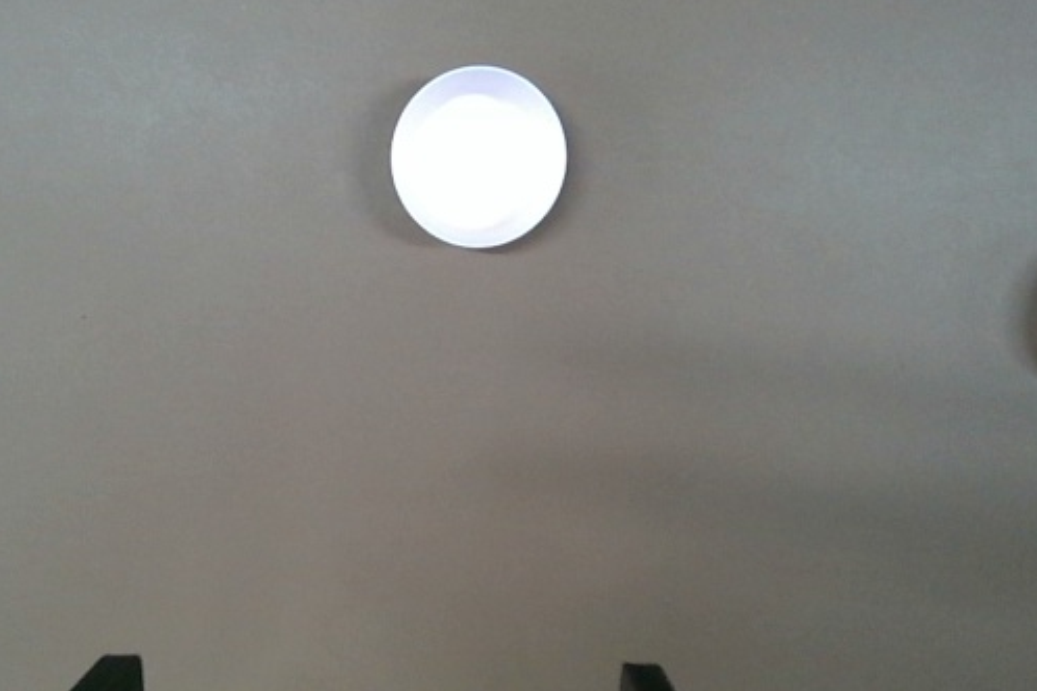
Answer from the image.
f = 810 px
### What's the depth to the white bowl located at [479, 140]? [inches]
23 inches.

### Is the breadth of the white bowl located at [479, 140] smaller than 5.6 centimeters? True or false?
False.

